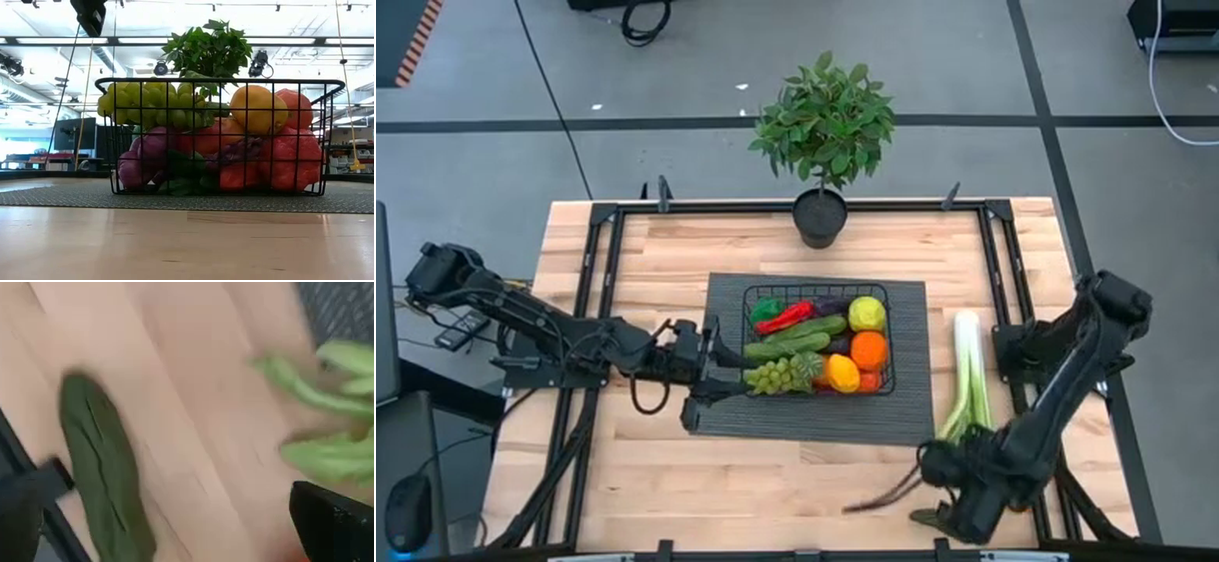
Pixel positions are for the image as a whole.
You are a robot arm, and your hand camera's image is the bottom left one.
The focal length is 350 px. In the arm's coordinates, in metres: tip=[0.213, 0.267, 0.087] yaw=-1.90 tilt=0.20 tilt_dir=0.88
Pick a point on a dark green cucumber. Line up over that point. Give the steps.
Dark green cucumber: at (107, 491)
Where the gripper would land: (191, 416)
Offset right in the image ≈ -0.044 m
Offset up in the image ≈ -0.040 m
Image right, in the arm's axes = (cos(yaw), sin(yaw)) = (cos(-1.90), sin(-1.90)) = (-0.323, -0.946)
Image up, in the arm's axes = (-sin(yaw), cos(yaw)) = (0.946, -0.323)
Move = offset right × image right + offset up × image up = -0.044 × (-0.323, -0.946) + (-0.040) × (0.946, -0.323) = (-0.024, 0.055) m
New position = tip + move = (0.213, 0.267) + (-0.024, 0.055) = (0.189, 0.322) m
Length of the move = √((-0.024)² + 0.055²) = 0.060 m
Lined up before the move (within 0.02 m)? 0.060 ≥ 0.02, so no
